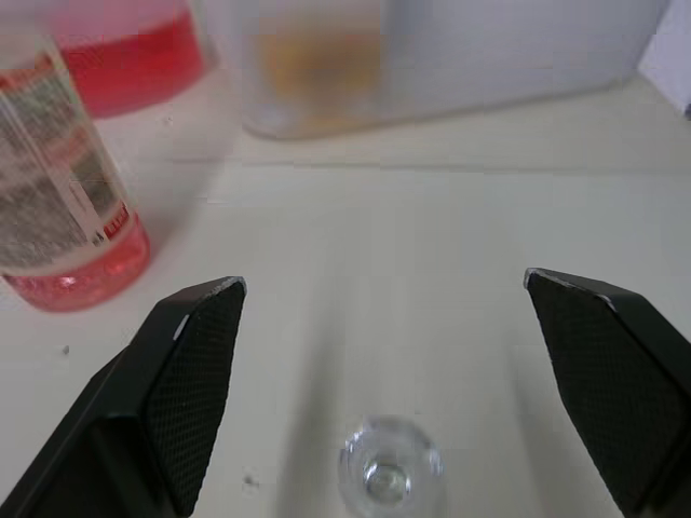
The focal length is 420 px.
The distance from the camera to pixel column 364, row 397 is 15.8 cm.
The distance from the camera to pixel column 398, row 481 is 13.3 cm.
The distance from the camera to pixel column 206, row 194 is 25.6 cm.
